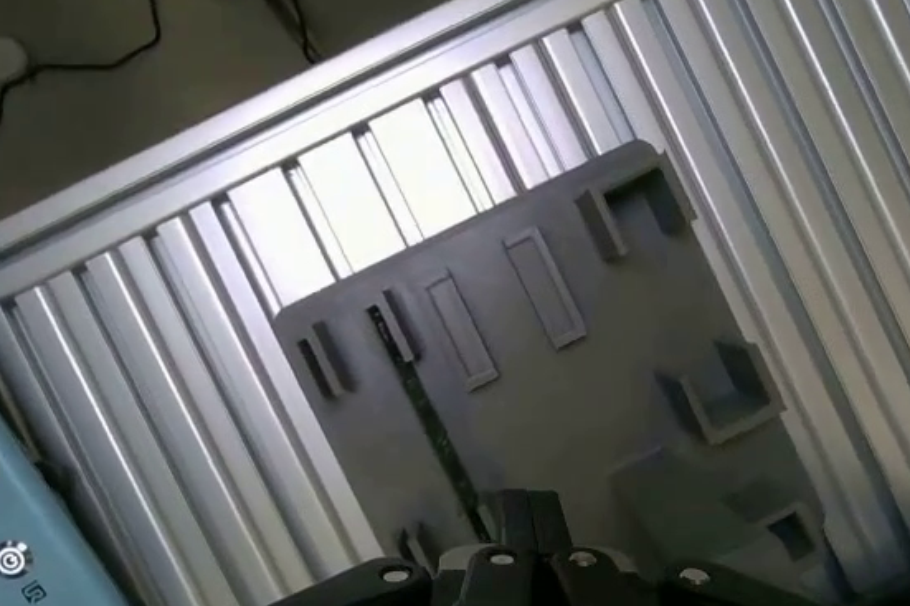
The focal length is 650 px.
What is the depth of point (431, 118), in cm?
32.8
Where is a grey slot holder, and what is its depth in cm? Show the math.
Position in the image: (539, 322)
Edge pixels: (364, 508), (738, 330)
Apparent span = sqrt((738 - 364)^2 + (508 - 330)^2) = 414 px
True span ≈ 20.6 cm
Distance from the camera = focal length * true span / apparent span = 650 * 20.6 / 414 = 32.3 cm
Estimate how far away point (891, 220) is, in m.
0.330
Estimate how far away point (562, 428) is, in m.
0.321
